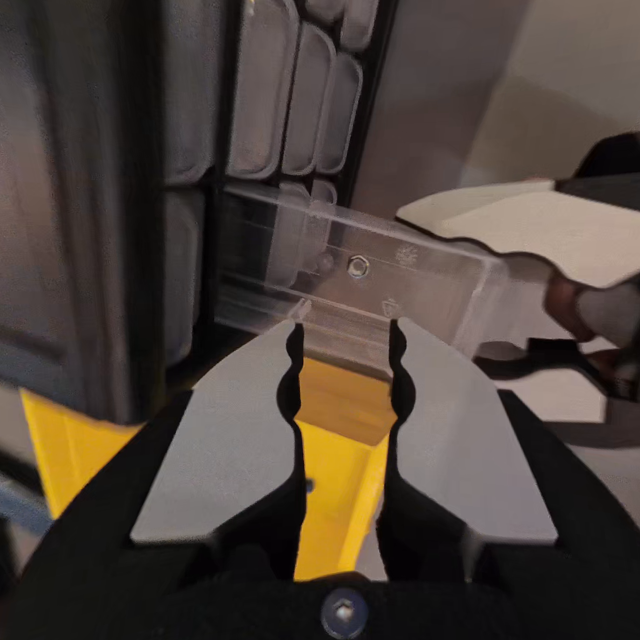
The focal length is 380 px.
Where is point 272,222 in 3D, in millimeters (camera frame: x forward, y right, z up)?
(158, -18, 38)

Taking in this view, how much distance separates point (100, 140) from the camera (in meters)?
0.083

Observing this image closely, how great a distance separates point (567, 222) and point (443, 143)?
14.8cm

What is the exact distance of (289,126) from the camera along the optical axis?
0.174 meters

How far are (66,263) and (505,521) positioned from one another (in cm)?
10.8

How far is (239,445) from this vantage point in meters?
0.078

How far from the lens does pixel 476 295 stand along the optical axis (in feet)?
0.448

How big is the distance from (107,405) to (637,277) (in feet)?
0.573

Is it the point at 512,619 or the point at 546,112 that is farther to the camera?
the point at 546,112

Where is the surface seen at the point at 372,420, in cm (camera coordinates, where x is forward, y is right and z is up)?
(25.6, 3.8, -7.2)

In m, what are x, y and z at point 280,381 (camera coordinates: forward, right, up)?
(0.096, -0.009, -0.016)

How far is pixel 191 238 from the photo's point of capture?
0.115 m

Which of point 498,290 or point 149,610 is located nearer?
point 149,610

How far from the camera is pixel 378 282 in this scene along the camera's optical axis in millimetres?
161

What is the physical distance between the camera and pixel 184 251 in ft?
0.381

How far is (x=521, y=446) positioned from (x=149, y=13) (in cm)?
11.1

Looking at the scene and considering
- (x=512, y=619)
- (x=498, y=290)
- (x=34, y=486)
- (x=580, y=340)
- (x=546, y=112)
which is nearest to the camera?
(x=512, y=619)

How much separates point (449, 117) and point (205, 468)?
0.827 feet

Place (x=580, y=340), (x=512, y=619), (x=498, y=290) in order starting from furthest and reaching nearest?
(x=580, y=340) → (x=498, y=290) → (x=512, y=619)

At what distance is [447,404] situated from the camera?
8.5cm

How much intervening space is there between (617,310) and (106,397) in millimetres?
186

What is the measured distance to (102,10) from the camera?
7.4 centimetres
